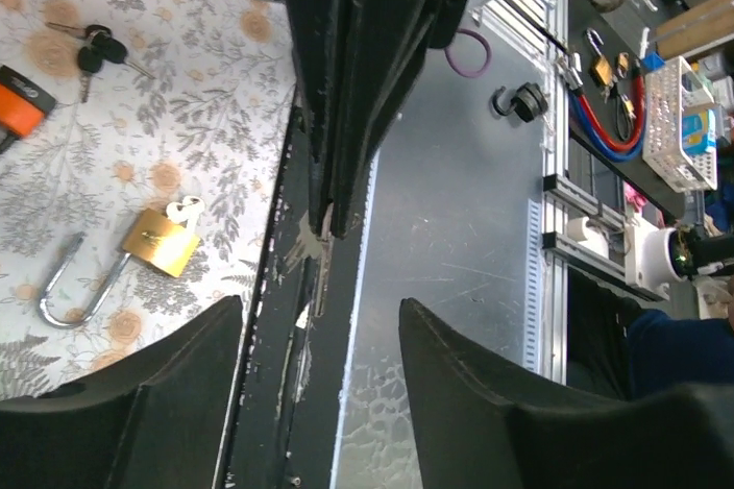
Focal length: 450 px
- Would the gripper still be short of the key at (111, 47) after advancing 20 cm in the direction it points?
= Yes
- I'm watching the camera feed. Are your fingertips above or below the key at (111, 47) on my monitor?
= Below
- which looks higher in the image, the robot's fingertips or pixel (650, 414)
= The robot's fingertips
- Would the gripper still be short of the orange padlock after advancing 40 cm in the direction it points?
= No
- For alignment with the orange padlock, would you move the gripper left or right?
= left
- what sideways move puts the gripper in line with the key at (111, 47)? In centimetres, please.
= left 20.3
